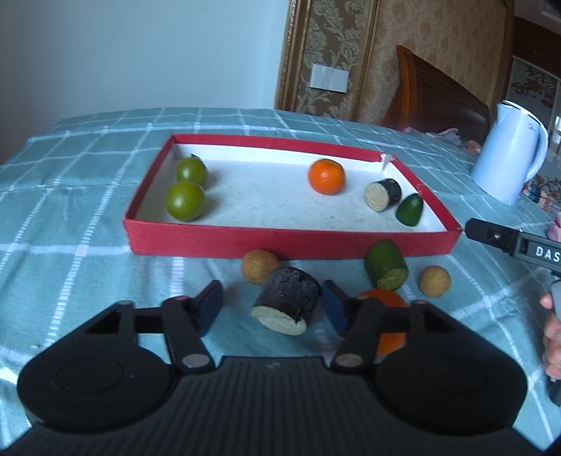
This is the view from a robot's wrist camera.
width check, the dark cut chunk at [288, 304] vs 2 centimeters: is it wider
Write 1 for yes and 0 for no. 1
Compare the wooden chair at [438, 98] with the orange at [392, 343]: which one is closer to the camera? orange
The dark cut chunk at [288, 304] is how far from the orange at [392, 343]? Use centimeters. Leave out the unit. 6.5
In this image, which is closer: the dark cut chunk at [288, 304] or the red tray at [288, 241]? dark cut chunk
